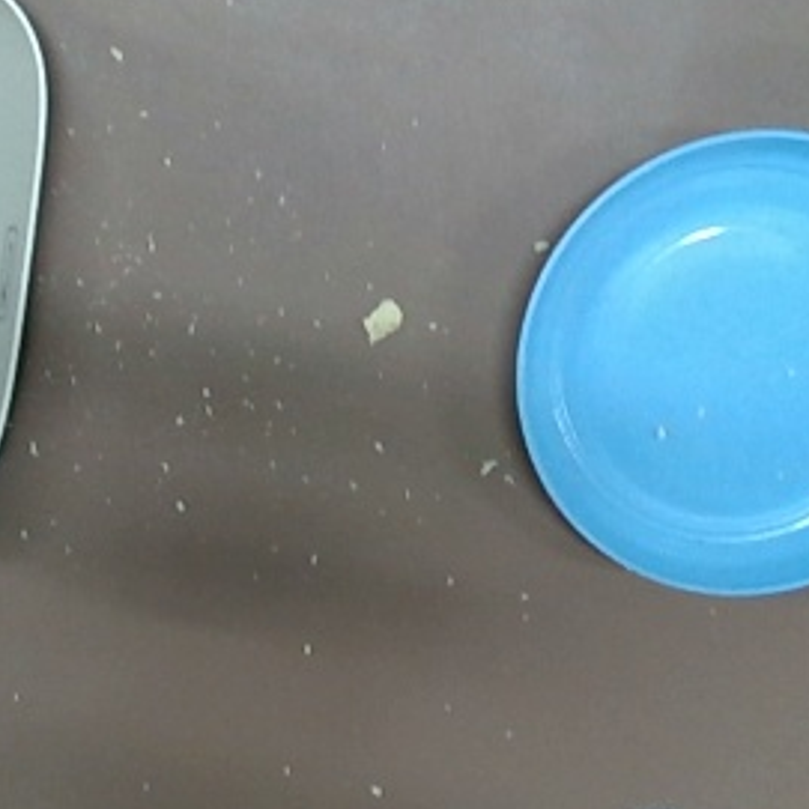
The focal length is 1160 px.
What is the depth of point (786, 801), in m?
0.55
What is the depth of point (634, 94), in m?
0.48
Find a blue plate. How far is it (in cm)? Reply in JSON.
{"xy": [756, 341], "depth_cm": 49.7}
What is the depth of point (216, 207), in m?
0.50
